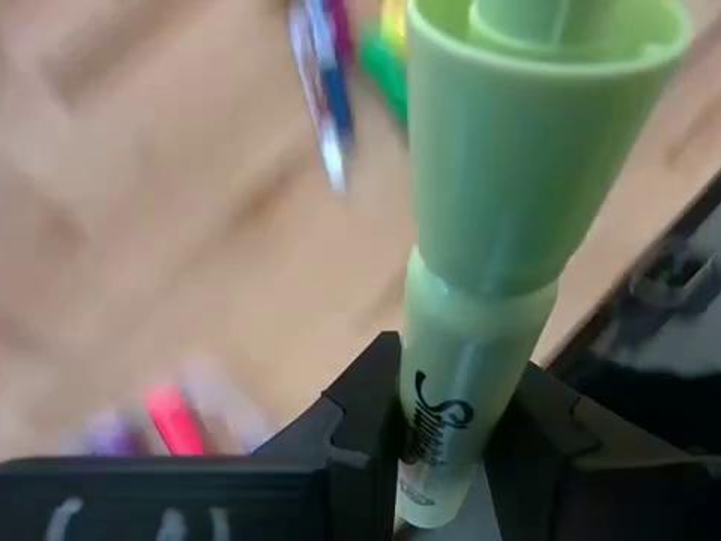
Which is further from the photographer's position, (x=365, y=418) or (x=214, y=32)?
(x=214, y=32)

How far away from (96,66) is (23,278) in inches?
4.60

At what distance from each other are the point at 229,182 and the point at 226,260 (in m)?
0.045

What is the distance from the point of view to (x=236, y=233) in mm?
287

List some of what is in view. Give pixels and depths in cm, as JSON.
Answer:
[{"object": "light green marker", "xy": [514, 226], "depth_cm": 4.8}]

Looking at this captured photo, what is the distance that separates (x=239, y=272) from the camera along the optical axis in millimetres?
291

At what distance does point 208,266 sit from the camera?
0.287 metres

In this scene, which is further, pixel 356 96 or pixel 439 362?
pixel 356 96

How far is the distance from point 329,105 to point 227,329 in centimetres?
14.4

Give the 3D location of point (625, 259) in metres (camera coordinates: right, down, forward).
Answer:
(0.200, -0.009, 0.351)

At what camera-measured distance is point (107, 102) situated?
0.863 feet

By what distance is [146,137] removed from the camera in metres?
0.270

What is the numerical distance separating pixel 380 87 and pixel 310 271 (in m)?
0.117

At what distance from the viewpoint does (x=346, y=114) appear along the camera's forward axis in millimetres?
286

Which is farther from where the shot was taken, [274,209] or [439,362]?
[274,209]

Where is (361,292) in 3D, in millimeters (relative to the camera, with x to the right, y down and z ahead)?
(1, 14, 309)

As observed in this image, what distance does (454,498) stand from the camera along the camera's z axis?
9.3 centimetres

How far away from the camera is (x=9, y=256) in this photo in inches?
10.43
